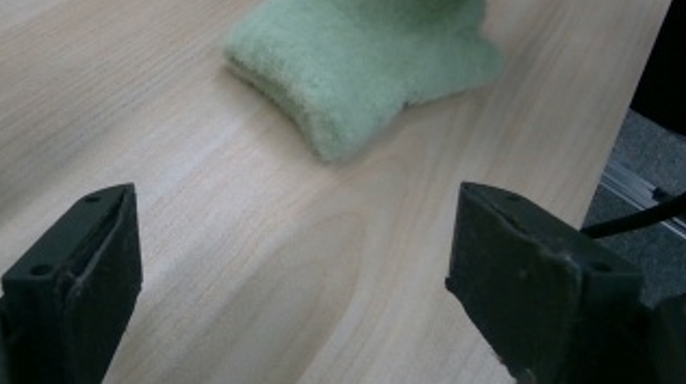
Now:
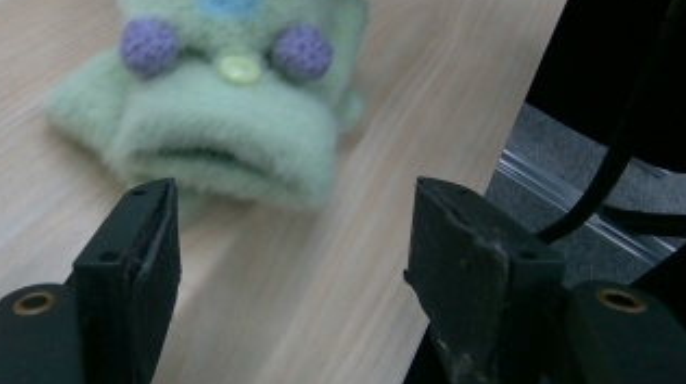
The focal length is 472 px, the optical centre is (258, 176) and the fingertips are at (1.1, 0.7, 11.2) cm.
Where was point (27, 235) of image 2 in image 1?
[211, 160]
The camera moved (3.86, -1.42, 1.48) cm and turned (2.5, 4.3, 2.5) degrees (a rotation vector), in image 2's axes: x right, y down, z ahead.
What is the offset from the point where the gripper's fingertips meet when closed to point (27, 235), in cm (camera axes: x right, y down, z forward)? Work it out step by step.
Same point in image 1: (211, 160)
Lens distortion: small
With the camera's turn undone = (211, 160) rotated by (-2.5, -4.3, -2.5) degrees = (175, 183)
Shift in x = 175 − 27 = 148 px
Pixels from centre = 175 − 258 = -83 px
Depth = (focal length × move right − pixels from centre × move ahead) ÷ shift = (472 × 3.86 − (-83) × 1.48) ÷ 148 = (1821.92 − (-122.84)) ÷ 148 = 1944.76 ÷ 148 = 13.1 cm
Right of the camera = (x − centre x) × depth ÷ focal length = (27 − 258) × 13.1 ÷ 472 = -6.4 cm
Down from the camera = (y − centre y) × depth ÷ focal length = (235 − 176) × 13.1 ÷ 472 = 1.6 cm
Offset = (right, down, depth) − fingertips = (-6.4, 1.6, 13.1) − (1.1, 0.7, 11.2) = (-7.5, 0.9, 1.9) cm
Between the fingers? no
